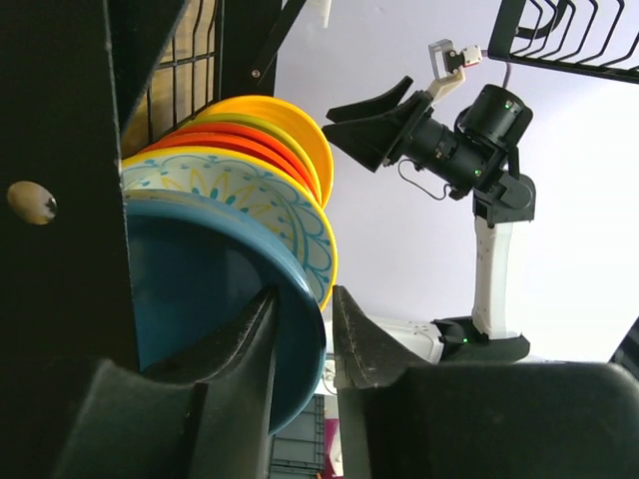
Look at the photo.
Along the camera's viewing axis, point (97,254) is 7.3 centimeters out.
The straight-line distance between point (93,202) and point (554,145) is 85.2 centimeters.
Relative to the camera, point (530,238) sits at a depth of 82.9 centimeters.
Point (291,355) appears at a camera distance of 16.5 centimeters.
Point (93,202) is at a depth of 6.8 centimeters.
